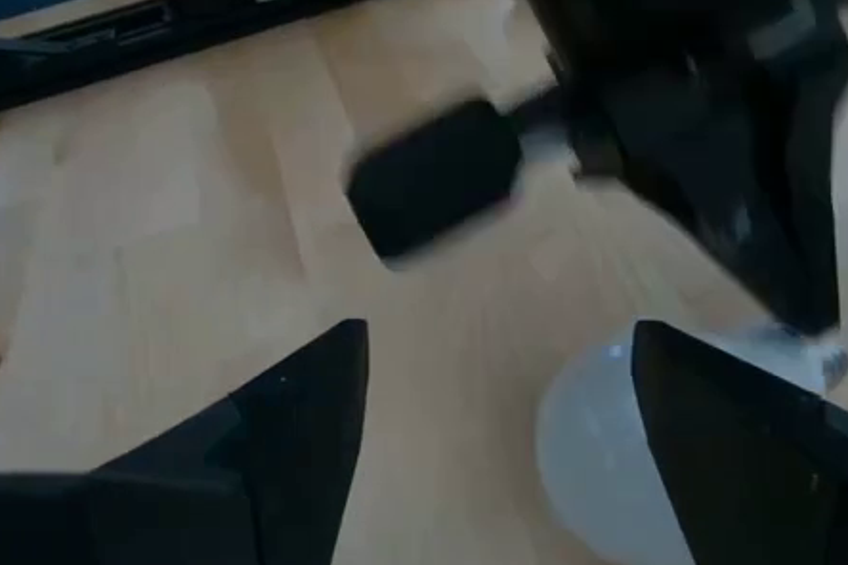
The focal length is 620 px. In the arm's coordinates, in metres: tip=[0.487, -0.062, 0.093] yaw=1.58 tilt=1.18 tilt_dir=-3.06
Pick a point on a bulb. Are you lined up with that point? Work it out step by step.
Bulb: at (625, 460)
Spot straight below the gripper: (536, 545)
Gap right in the picture ≈ 0.029 m
Gap up in the picture ≈ 0.021 m
Picture right, in the arm's axes = (cos(yaw), sin(yaw)) = (cos(1.58), sin(1.58)) = (-0.009, 1.000)
Picture up, in the arm's axes = (-sin(yaw), cos(yaw)) = (-1.000, -0.009)
Move = gap right * picture right + gap up * picture up = 0.029 * (-0.009, 1.000) + 0.021 * (-1.000, -0.009) = (-0.021, 0.029) m
Target = tip + move = (0.487, -0.062) + (-0.021, 0.029) = (0.466, -0.033) m
Distance to move = sqrt((-0.021)^2 + 0.029^2) = 0.036 m
Lined up (within 0.02 m)? 0.036 >= 0.02, so no
